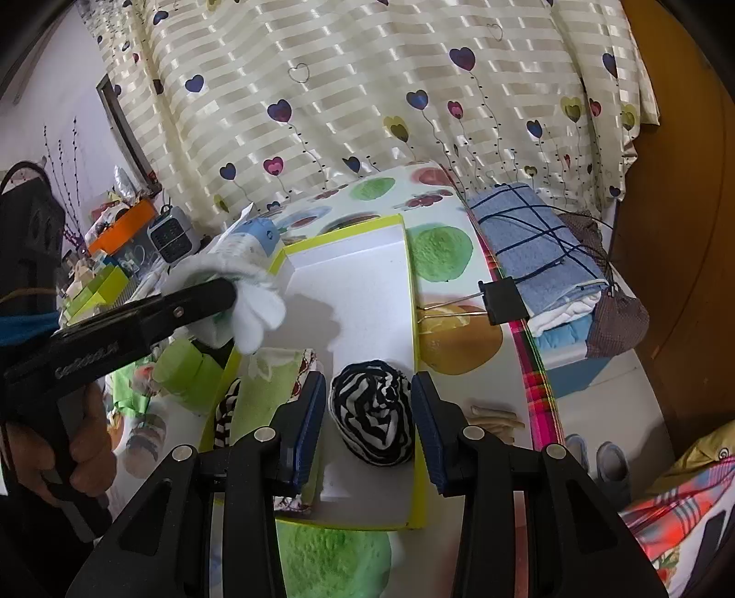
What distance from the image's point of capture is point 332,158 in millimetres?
631

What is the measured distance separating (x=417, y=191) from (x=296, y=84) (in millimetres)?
412

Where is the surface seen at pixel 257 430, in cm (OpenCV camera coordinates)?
(-3.3, 3.7, 7.6)

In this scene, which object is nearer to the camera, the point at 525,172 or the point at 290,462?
the point at 290,462

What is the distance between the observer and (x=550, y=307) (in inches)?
16.62

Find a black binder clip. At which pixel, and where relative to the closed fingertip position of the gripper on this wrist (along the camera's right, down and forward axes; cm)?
(505, 301), offset (11.0, -4.2, 7.8)

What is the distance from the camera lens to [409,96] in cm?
47.1

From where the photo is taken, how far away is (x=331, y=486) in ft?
0.482

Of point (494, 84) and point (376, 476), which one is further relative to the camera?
point (494, 84)

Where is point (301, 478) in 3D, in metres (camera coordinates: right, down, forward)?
(-0.018, 0.047, 0.067)

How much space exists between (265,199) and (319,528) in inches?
28.32

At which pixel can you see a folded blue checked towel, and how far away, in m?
[534, 238], 0.501 m

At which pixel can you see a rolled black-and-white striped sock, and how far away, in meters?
[375, 409], 0.149 meters

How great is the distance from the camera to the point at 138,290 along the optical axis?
1.764ft

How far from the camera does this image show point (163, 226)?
0.529 m

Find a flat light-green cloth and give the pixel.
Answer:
(270, 373)

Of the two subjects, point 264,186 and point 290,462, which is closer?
point 290,462

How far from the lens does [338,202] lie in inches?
18.68

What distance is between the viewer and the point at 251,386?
0.172 m

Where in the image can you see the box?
(353, 285)

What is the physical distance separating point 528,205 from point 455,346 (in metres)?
0.542

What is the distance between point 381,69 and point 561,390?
929 millimetres
